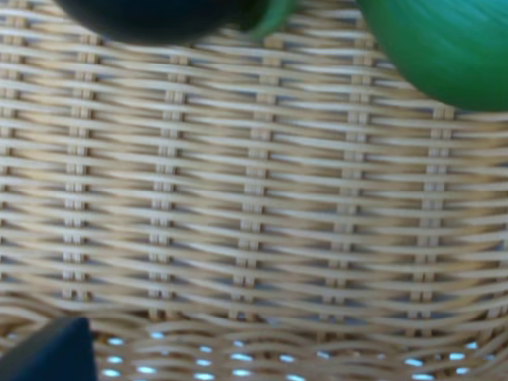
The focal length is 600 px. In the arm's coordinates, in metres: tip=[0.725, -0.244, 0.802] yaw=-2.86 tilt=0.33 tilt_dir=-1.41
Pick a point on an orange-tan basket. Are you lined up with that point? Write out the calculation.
Orange-tan basket: at (285, 235)
Spot straight below the gripper: (310, 274)
Error right in the picture: about -0.008 m
Error up in the picture: about 0.013 m
Picture right, in the arm's axes = (cos(yaw), sin(yaw)) = (cos(-2.86), sin(-2.86)) = (-0.961, -0.278)
Picture up, in the arm's axes = (-sin(yaw), cos(yaw)) = (0.278, -0.961)
Move = error right * picture right + error up * picture up = -0.008 * (-0.961, -0.278) + 0.013 * (0.278, -0.961) = (0.011, -0.010) m
Target = tip + move = (0.725, -0.244) + (0.011, -0.010) = (0.736, -0.254) m
Distance to move = sqrt(0.011^2 + (-0.010)^2) = 0.015 m
Lined up (within 0.02 m)? 0.015 < 0.02, so yes
